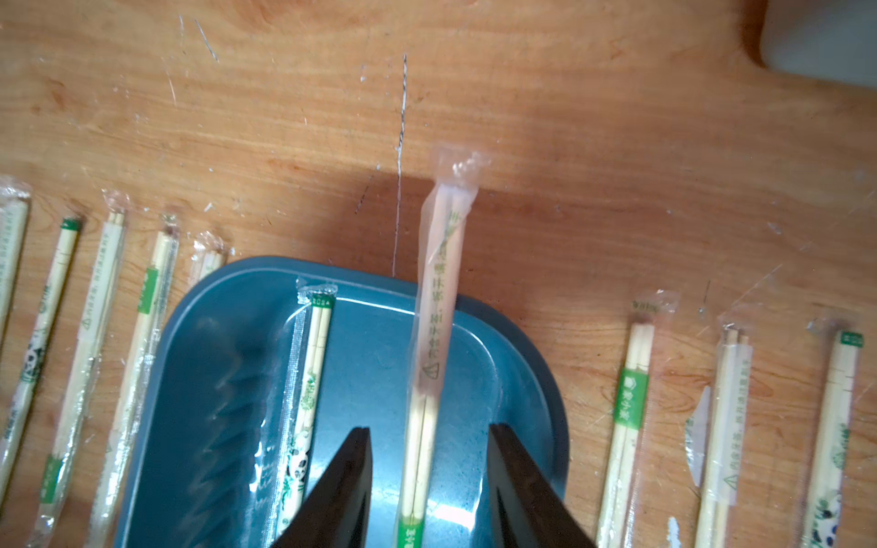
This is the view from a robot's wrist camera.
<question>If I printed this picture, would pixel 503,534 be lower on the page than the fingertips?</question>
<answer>Yes.</answer>
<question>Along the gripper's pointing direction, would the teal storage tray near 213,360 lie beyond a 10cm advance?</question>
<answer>No</answer>
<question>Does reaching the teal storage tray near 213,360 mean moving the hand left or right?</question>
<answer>Left, I think.</answer>
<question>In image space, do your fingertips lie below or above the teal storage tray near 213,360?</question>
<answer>In the shot, the fingertips are below the teal storage tray near 213,360.</answer>
